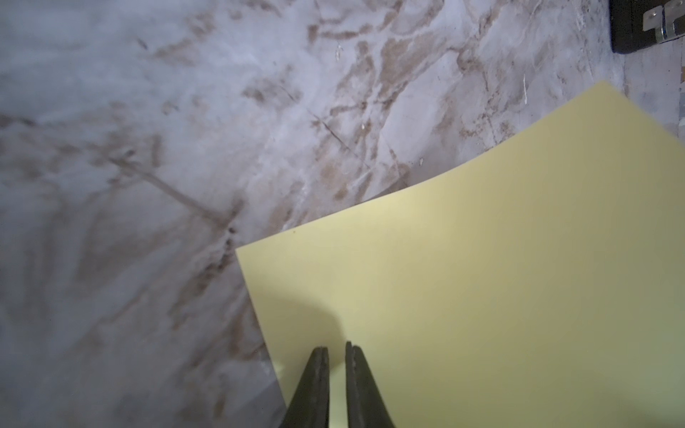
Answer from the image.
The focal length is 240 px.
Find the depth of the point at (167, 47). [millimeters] I'd estimate 70 mm.
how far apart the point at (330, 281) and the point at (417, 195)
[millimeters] It's about 58 mm.
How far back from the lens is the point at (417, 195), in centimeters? 11.8 cm, roughly.
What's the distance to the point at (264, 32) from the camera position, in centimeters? It's about 8.2 cm away.
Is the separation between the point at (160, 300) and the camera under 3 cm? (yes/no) No
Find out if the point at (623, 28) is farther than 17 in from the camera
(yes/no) No
